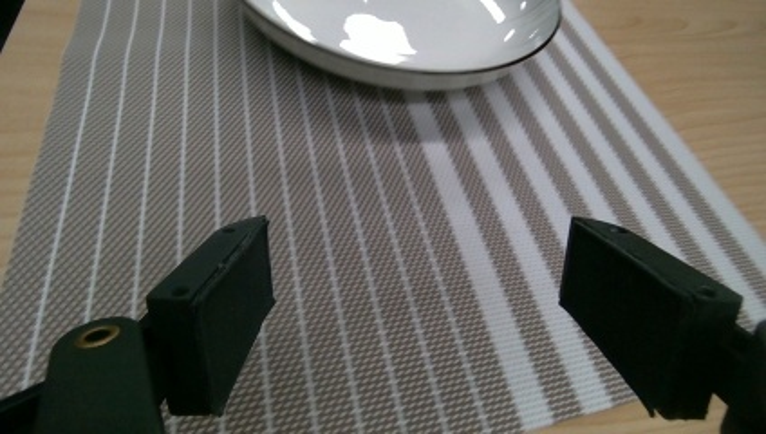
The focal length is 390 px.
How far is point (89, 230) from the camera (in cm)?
13.5
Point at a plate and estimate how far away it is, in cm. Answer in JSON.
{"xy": [403, 44], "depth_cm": 21.8}
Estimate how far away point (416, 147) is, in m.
0.179
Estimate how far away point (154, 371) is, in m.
0.065
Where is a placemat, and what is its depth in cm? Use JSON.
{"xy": [418, 190], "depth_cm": 16.6}
